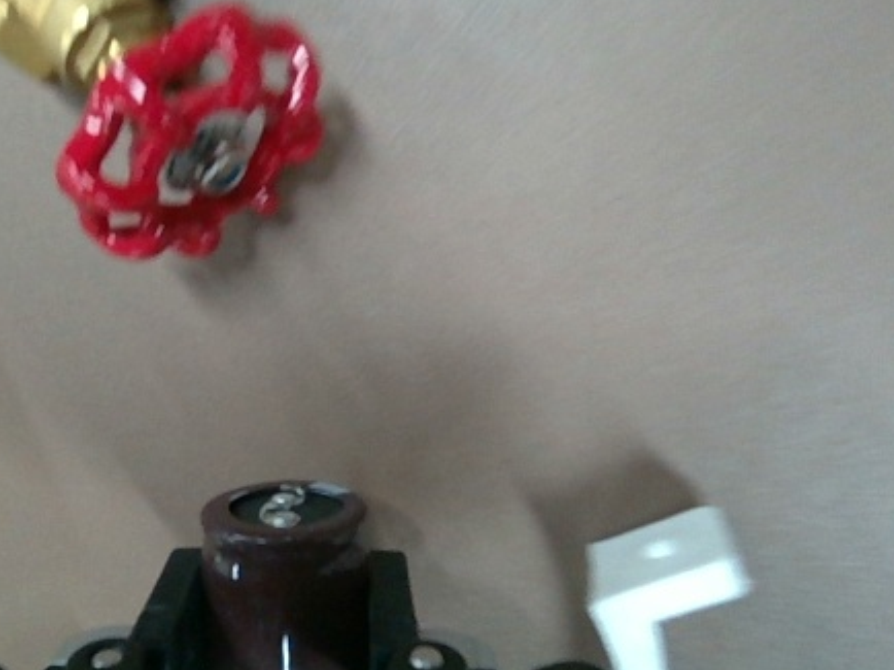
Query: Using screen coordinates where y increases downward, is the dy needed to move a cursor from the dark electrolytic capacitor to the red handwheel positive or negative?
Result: Negative
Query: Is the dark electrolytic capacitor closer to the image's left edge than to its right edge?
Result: Yes
